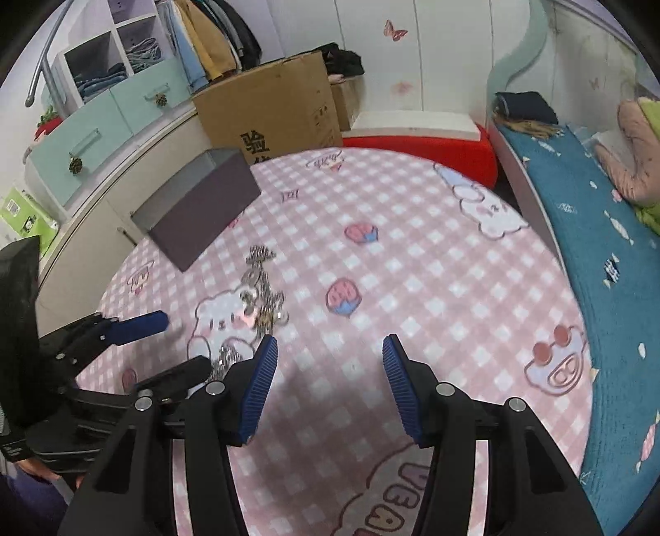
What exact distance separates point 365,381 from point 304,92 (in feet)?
2.848

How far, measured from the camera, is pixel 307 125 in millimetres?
747

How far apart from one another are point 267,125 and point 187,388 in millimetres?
887

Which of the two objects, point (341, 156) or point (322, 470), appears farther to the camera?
point (341, 156)

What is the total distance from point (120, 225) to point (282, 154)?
0.626 meters

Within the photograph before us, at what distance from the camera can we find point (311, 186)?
0.288 meters

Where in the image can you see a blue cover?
(597, 226)

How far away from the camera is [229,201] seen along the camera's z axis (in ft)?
0.882

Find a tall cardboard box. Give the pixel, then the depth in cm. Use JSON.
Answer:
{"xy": [268, 111], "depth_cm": 71.4}

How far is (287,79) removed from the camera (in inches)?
23.78

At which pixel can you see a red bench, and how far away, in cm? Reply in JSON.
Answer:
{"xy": [434, 148], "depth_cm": 101.7}

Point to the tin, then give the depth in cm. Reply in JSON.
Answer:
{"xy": [201, 205], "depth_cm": 24.0}

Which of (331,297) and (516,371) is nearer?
(516,371)

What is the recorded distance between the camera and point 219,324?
0.656ft

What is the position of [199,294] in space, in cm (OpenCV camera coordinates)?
(-12.9, 1.7, 22.6)

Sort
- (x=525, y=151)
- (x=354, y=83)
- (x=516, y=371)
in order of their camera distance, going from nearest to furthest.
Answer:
(x=516, y=371) → (x=525, y=151) → (x=354, y=83)

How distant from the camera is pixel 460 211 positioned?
218 millimetres

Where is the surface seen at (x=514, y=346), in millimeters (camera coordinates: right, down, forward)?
(125, 48, 137)

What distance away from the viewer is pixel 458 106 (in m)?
1.059

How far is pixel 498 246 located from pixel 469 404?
0.558ft

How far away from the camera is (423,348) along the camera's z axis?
0.155 meters
